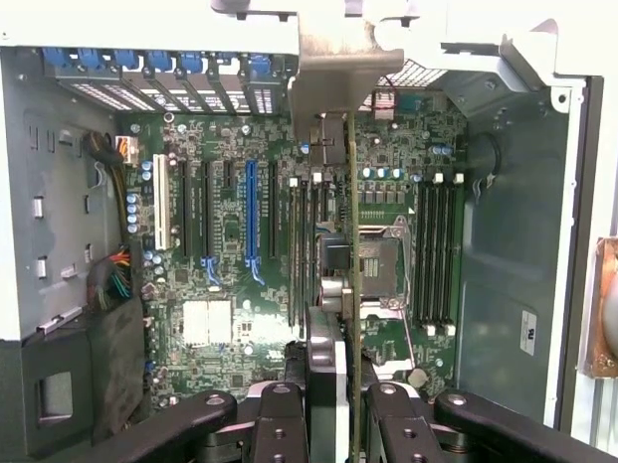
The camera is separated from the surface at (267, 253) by 14.7 inches.
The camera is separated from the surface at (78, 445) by 10.0 inches.
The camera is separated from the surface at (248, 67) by 10.0 inches.
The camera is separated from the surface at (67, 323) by 10.4 inches.
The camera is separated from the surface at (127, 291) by 13.6 inches.
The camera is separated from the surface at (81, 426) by 10.0 inches.
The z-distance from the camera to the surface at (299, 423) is 3.4 inches.
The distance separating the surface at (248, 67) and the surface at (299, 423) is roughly 8.9 inches.
